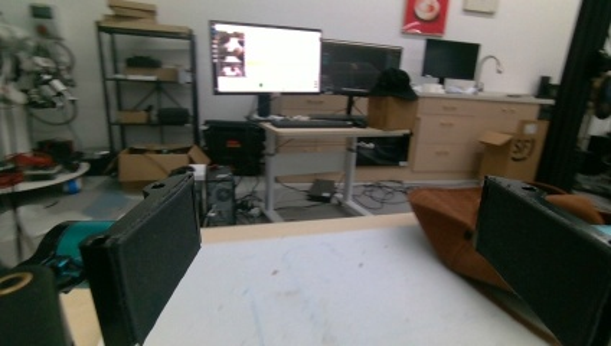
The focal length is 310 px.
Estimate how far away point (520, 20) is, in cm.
346.7
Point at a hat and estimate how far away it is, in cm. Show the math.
Pixel: (391, 85)
Edge pixels: (393, 95), (396, 68)
Size in the image = √((396 − 393)² + (95 − 68)²) = 27 px
True size ≈ 15.0 cm
Depth = focal length × true size / size in the image = 310 × 15.0 / 27 = 172.2 cm
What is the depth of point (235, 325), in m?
0.295
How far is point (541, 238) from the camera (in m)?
0.074
